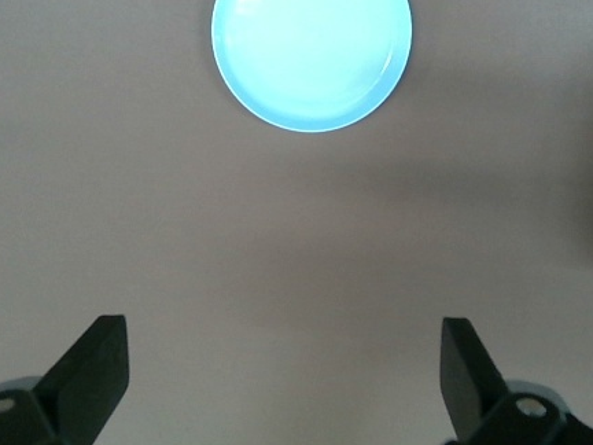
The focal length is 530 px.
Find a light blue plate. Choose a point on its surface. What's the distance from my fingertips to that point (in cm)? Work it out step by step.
Where the fingertips would meet: pixel (283, 347), depth ≈ 16.4 cm
Light blue plate: pixel (310, 15), depth ≈ 50.0 cm
Ahead = object depth - fingertip depth = 50.0 - 16.4 = 33.6 cm
Right of the fingertips ≈ 0.4 cm
Down from the fingertips ≈ -18.5 cm
Straight-line distance = sqrt(ahead^2 + right^2 + down^2) = sqrt(33.6^2 + 0.4^2 + (-18.5)^2) = 38.4 cm
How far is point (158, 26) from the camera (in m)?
0.502
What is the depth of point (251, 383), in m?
0.601
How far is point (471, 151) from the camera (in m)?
0.547
